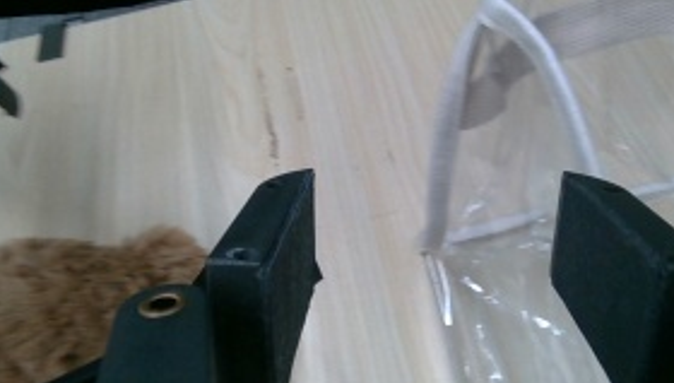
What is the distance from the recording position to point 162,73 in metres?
0.45

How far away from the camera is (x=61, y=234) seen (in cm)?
38.3

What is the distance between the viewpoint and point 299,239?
8.9cm

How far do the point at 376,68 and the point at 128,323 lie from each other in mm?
375

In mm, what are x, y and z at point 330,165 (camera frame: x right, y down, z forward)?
(-3, -19, 379)

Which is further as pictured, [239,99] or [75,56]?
[75,56]

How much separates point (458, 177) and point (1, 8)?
1.31 meters

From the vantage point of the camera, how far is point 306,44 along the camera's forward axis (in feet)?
1.45

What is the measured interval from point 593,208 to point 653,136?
12.70 inches

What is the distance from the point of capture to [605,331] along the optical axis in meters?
0.08

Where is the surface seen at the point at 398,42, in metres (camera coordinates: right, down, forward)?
(0.052, -0.125, 0.429)

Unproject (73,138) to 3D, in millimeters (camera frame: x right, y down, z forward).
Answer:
(-204, -42, 426)

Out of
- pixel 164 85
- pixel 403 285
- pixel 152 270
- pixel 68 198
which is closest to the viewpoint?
pixel 152 270

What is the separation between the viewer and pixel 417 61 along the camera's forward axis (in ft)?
1.36

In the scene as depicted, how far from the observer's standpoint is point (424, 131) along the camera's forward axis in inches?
14.99

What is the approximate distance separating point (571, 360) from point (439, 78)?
0.22 m

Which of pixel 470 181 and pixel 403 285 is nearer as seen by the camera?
pixel 403 285

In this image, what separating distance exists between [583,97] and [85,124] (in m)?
0.39

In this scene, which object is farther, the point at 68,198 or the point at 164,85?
the point at 164,85

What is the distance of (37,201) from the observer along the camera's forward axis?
1.316 ft

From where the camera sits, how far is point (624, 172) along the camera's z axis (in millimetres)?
340

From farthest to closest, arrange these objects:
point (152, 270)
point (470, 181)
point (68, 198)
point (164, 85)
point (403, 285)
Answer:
point (164, 85), point (68, 198), point (470, 181), point (403, 285), point (152, 270)

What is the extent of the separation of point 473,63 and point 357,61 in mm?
260
